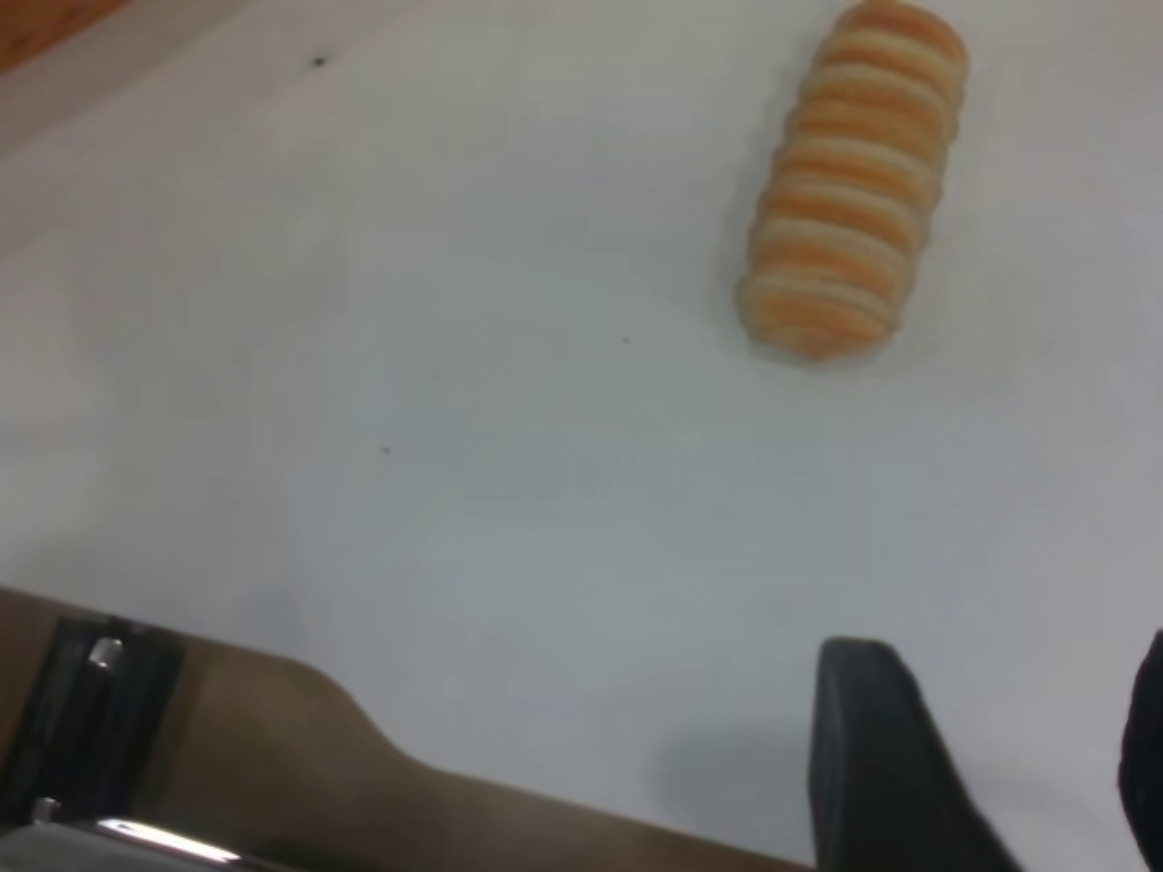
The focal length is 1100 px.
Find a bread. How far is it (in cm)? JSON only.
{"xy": [854, 182], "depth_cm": 40.4}
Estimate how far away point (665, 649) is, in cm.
40.4
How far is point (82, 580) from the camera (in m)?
0.417
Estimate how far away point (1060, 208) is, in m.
0.440
